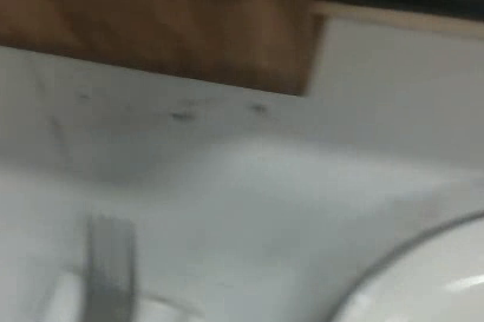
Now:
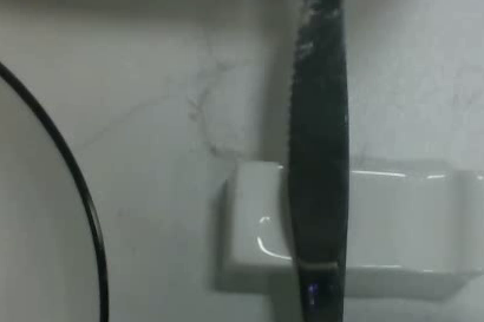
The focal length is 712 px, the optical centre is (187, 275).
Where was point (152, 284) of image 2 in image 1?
out of view
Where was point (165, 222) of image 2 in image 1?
out of view
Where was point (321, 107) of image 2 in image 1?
out of view
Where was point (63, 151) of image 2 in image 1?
out of view
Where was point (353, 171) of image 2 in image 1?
out of view
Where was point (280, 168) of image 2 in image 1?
out of view
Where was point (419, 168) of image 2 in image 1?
out of view
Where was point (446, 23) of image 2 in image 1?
out of view
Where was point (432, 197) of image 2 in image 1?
out of view
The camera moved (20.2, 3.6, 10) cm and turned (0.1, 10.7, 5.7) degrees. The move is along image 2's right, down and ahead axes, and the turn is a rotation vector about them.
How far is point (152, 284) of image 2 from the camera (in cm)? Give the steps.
In image 1: out of view, so can't triangulate
Estimated depth ≈ 21.0 cm
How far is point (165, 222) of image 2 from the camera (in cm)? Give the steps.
In image 1: out of view, so can't triangulate
Estimated depth ≈ 21.3 cm
